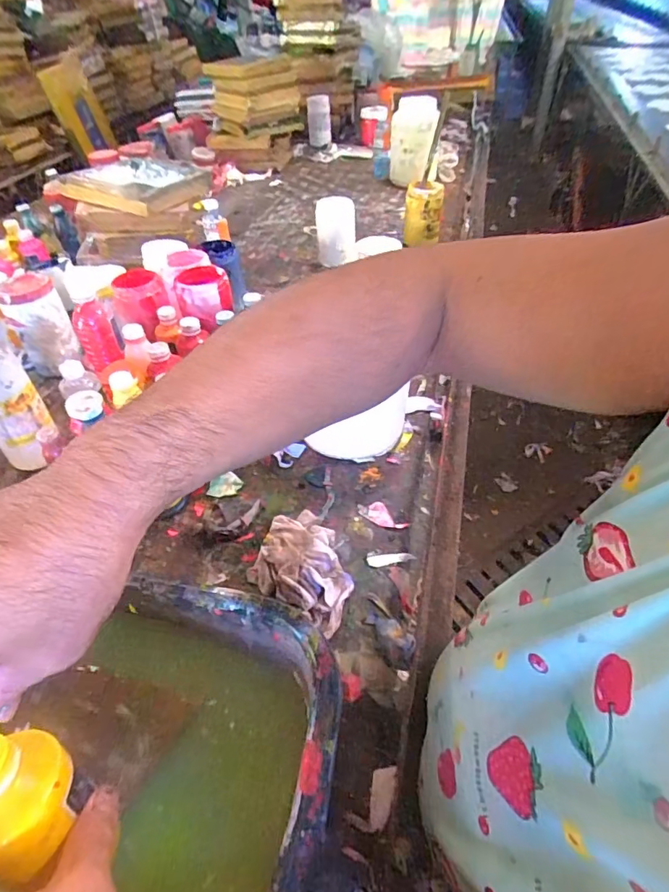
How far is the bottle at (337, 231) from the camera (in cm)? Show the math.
Edges: (334, 195), (336, 267)
Real span ~ 17.8 cm
Apparent span = sqrt((336 - 334)**2 + (267 - 195)**2) = 72 px
Focal length ~ 490 px
Depth = focal length * real span / apparent span = 490 * 17.8 / 72 = 121.1 cm
